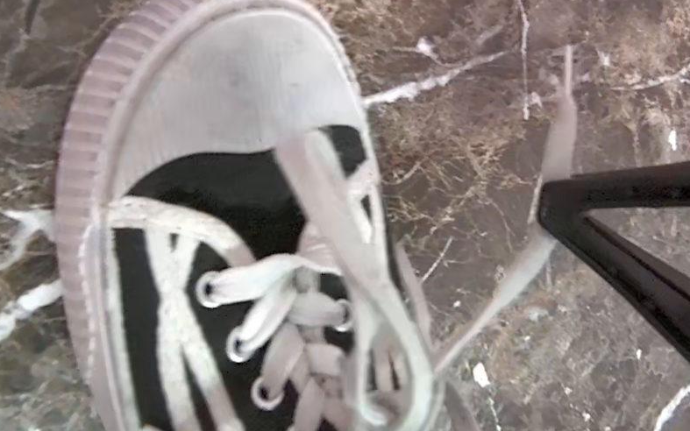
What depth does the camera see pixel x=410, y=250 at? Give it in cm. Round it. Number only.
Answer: 24
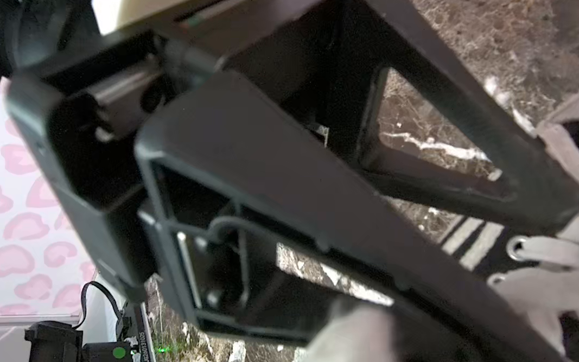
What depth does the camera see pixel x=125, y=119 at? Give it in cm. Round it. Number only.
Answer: 7
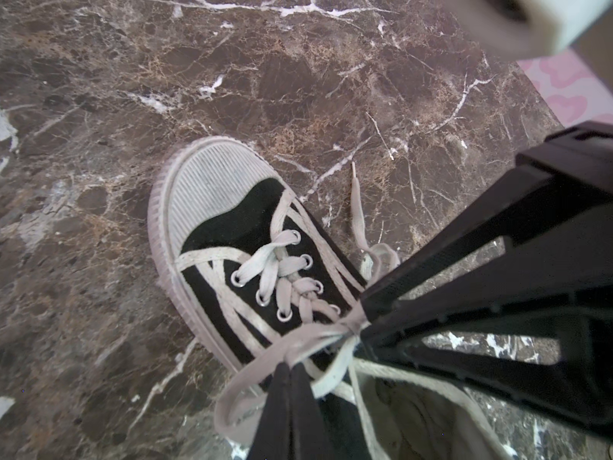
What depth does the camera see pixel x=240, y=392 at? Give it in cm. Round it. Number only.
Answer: 11
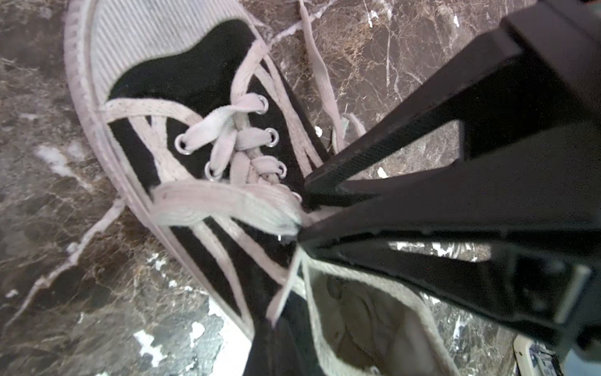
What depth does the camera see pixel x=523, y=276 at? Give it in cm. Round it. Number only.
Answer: 8
